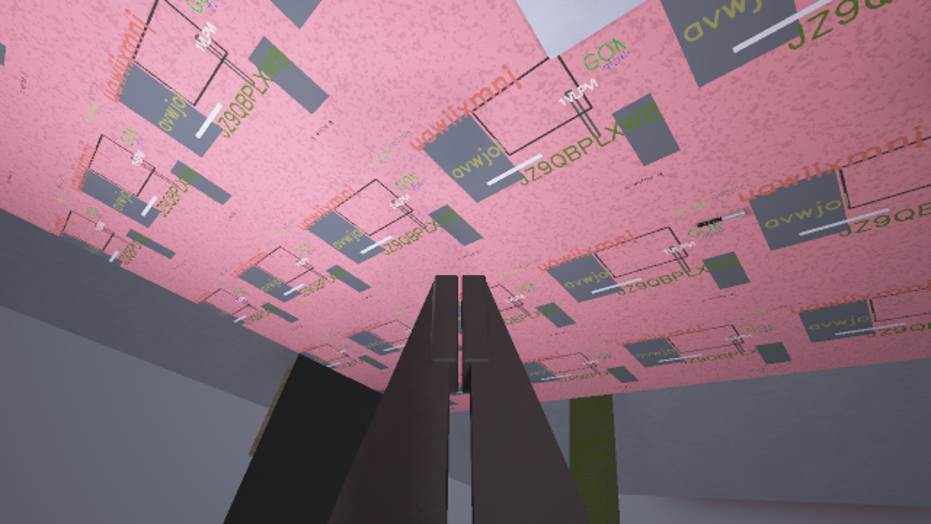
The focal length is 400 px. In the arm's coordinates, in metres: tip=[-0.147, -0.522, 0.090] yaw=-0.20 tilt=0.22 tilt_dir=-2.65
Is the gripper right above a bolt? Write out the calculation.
Bolt: at (723, 219)
Going straight down, the gripper lands at: (512, 38)
Offset right in the picture ≈ 0.172 m
Offset up in the picture ≈ -0.112 m
Picture right, in the arm's axes = (cos(yaw), sin(yaw)) = (cos(-0.20), sin(-0.20)) = (0.980, -0.199)
Picture up, in the arm's axes = (-sin(yaw), cos(yaw)) = (0.199, 0.980)
Move = offset right × picture right + offset up × picture up = 0.172 × (0.980, -0.199) + (-0.112) × (0.199, 0.980) = (0.146, -0.144) m
Target = tip + move = (-0.147, -0.522) + (0.146, -0.144) = (-0.001, -0.666) m
Distance to move = √(0.146² + (-0.144)²) = 0.205 m
Lined up (within 0.02 m)? 0.205 ≥ 0.02, so no
